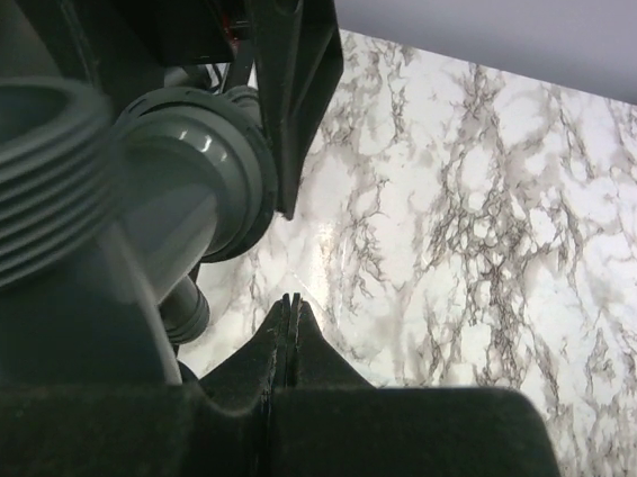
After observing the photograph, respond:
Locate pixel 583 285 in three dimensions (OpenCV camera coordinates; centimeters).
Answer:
(37.1, 6.5, 61.7)

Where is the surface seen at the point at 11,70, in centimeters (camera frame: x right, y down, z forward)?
(-40.3, -22.1, 57.5)

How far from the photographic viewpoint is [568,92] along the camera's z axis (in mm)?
735

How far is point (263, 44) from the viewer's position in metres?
0.150

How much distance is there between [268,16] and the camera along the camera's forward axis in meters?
0.145

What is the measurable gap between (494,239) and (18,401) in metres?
0.644

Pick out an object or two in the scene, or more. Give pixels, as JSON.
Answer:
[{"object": "fitting", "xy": [38, 206]}]

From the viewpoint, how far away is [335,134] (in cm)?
63.4

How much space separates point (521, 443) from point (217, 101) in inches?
6.29

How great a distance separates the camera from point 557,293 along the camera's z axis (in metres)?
0.606

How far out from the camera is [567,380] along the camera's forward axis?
1.853ft

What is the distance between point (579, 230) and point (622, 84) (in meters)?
0.309

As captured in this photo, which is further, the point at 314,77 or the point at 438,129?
the point at 438,129

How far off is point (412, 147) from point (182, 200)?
557mm

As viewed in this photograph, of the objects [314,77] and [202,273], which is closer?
[314,77]

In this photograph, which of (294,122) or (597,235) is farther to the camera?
(597,235)

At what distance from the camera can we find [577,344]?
58.5cm

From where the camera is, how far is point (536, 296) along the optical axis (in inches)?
23.56
